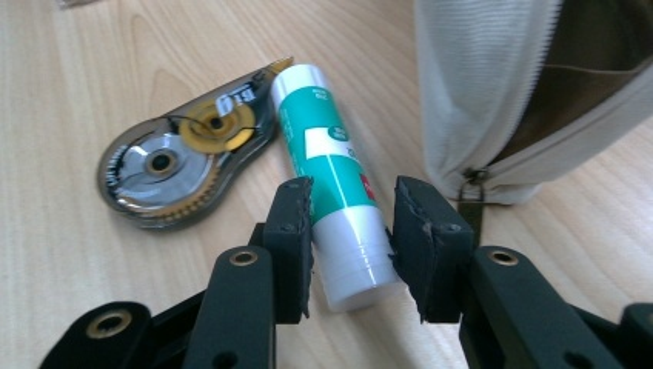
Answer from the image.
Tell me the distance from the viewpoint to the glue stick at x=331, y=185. Approximately 0.098 m
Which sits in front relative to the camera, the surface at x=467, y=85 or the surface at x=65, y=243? The surface at x=467, y=85
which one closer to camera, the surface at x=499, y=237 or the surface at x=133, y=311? The surface at x=133, y=311
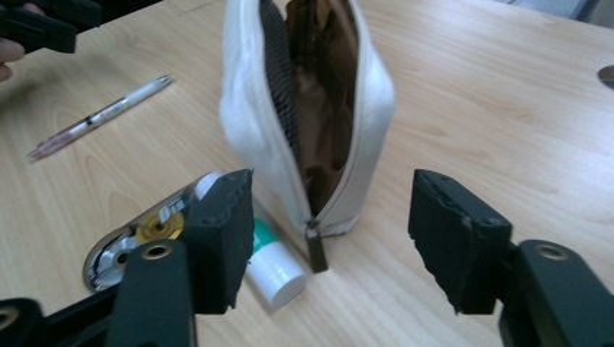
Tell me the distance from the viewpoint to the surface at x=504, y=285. Approximately 0.071 m
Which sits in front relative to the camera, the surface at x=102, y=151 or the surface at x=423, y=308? The surface at x=423, y=308
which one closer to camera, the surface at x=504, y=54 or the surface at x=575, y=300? The surface at x=575, y=300
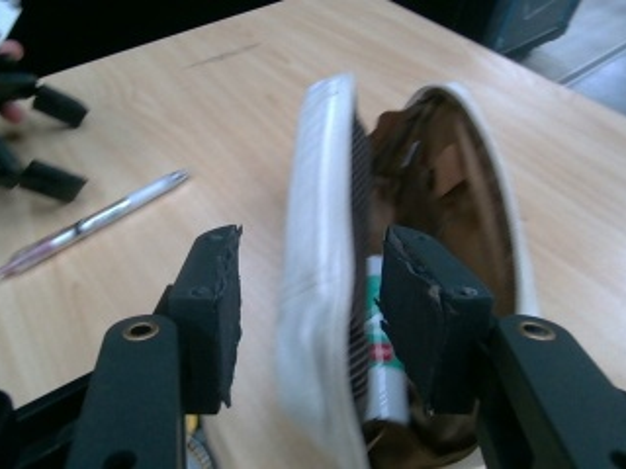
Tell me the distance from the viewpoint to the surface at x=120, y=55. Approximately 0.438 m
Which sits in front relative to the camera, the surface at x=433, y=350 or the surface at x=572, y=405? The surface at x=572, y=405
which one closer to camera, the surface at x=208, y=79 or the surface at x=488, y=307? The surface at x=488, y=307
